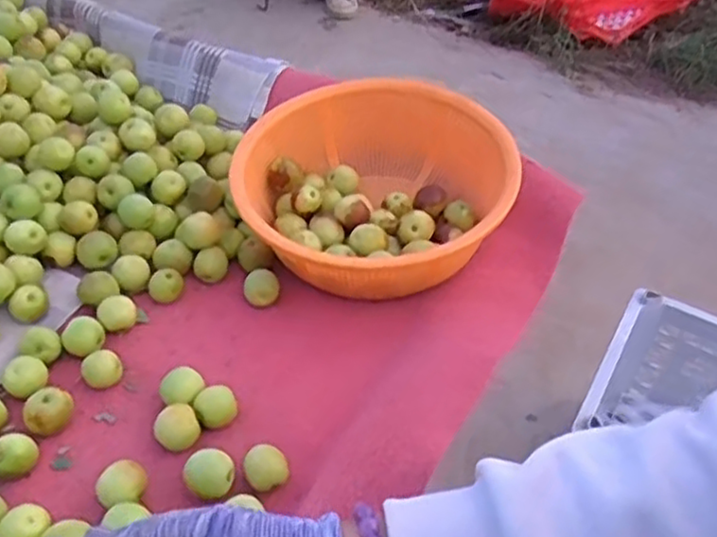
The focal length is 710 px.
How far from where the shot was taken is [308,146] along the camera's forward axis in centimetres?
74.4

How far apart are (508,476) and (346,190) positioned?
1.432 feet

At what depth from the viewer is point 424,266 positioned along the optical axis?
1.971 ft

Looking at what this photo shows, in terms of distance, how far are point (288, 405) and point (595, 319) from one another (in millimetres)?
812

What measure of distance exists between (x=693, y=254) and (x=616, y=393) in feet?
1.629

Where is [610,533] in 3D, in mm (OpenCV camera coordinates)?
(111, 117, 312)

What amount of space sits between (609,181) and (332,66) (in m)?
0.890

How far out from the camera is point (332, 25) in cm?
193.5

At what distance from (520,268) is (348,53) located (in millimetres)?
1444

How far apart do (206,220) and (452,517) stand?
0.410m

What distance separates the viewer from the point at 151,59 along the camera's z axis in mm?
847

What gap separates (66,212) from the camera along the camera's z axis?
0.649m

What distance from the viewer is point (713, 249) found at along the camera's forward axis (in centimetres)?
137.9

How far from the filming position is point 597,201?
1431 mm

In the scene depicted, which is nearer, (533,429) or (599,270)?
(533,429)

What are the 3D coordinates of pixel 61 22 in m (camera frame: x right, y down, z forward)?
(-0.374, -0.310, 0.890)

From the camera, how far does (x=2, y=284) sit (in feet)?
1.957

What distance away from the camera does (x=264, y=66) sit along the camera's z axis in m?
0.804

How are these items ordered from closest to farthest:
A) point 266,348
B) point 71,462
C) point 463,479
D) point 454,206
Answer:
1. point 71,462
2. point 266,348
3. point 454,206
4. point 463,479

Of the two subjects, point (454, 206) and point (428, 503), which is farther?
point (454, 206)

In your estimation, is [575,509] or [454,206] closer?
[575,509]

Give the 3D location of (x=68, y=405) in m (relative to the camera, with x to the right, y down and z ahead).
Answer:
(-0.220, 0.104, 0.536)

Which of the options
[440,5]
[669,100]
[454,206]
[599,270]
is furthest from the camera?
[440,5]
